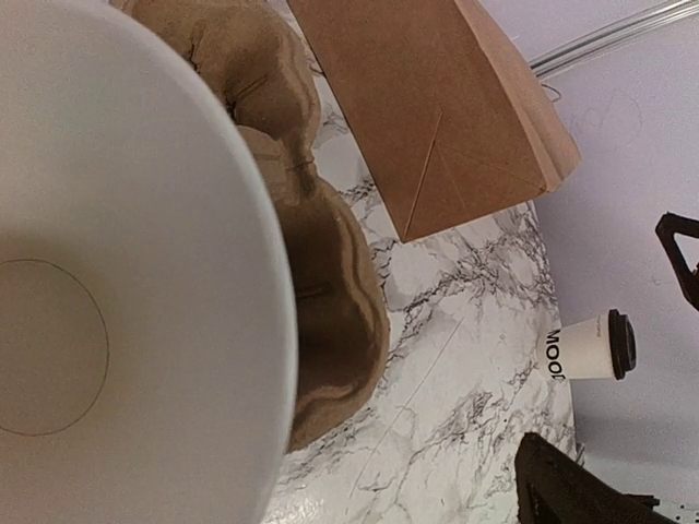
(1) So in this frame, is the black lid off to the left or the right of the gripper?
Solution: Right.
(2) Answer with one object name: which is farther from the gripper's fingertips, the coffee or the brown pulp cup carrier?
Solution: The coffee.
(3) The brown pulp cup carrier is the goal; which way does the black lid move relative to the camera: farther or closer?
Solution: Closer.
